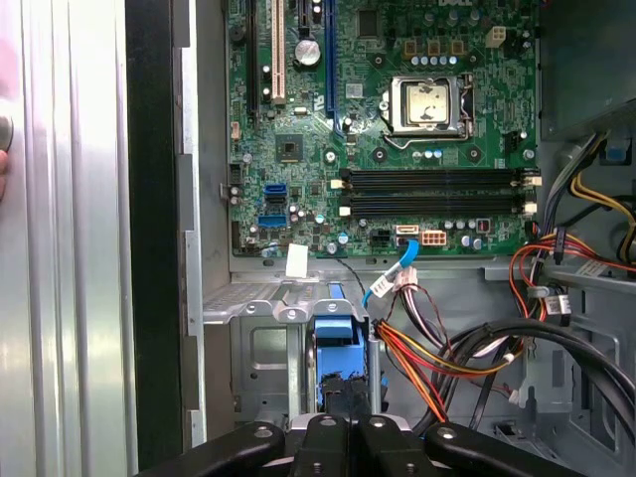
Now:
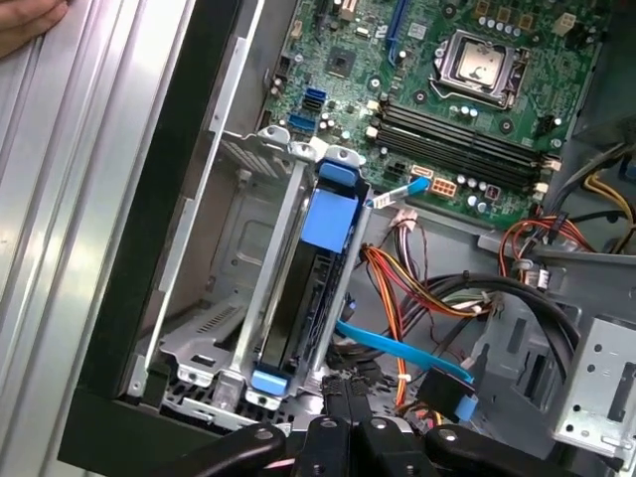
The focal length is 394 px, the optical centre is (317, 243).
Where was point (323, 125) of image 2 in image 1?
[294, 218]
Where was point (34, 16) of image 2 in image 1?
out of view
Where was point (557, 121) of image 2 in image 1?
[523, 135]
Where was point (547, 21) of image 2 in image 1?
[477, 38]
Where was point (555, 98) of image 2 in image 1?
[512, 110]
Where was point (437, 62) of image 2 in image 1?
[385, 115]
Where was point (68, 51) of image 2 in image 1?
[18, 223]
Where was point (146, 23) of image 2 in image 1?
[85, 170]
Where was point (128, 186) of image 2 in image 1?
[123, 334]
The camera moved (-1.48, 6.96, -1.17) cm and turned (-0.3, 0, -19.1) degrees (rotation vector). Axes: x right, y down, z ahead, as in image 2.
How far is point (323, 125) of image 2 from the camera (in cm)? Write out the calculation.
In image 1: (294, 218)
Lens distortion: small
Without the rotation = (294, 218) rotated by (0.3, 0, 19.1) degrees = (304, 210)
Disparity in y = 210 - 125 = 85 px
Pixels from centre = 210 - 243 = -33 px
Depth = (focal length × move down - pixels from centre × move ahead) / disparity = (394 × 6.96 - (-33) × (-1.17)) / 85 = (2742.24 - 38.61) / 85 = 2703.63 / 85 = 31.8 cm
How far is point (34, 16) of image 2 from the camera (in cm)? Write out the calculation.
In image 1: out of view, so can't triangulate
Estimated depth ≈ 32.0 cm
